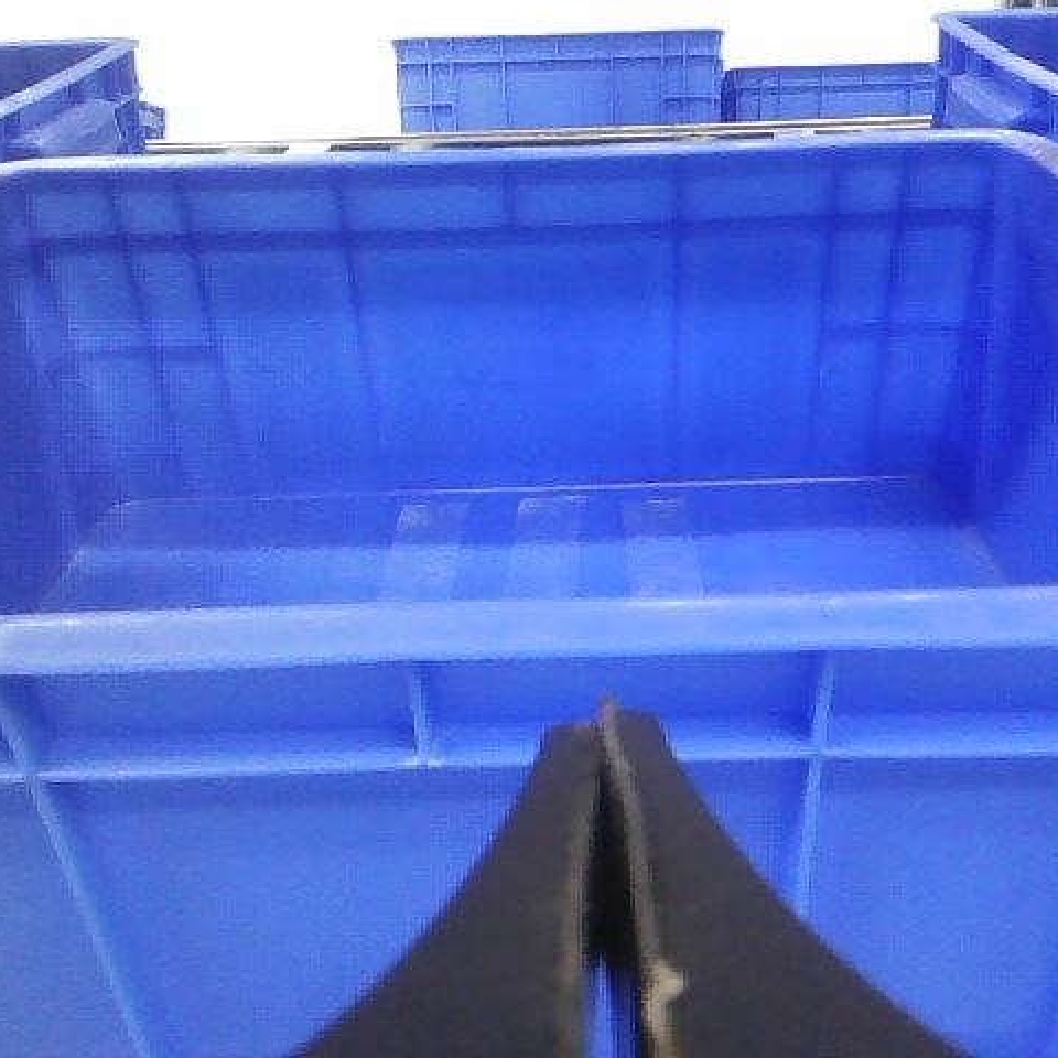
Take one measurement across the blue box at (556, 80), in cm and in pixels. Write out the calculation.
Actual span ≈ 42.3 cm
Edge pixels: (399, 85), (722, 75)
Apparent span = sqrt((722 - 399)^2 + (85 - 75)^2) = 323 px
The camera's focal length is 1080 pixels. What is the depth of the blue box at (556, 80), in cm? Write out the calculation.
Depth = focal length * actual span / apparent span = 1080 * 42.3 / 323 = 141.4 cm
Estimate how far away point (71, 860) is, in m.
0.20
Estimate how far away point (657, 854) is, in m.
0.09
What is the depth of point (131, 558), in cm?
47.8
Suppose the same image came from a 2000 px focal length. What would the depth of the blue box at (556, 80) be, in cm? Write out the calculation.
Depth = focal length * actual span / apparent span = 2000 * 42.3 / 323 = 261.9 cm
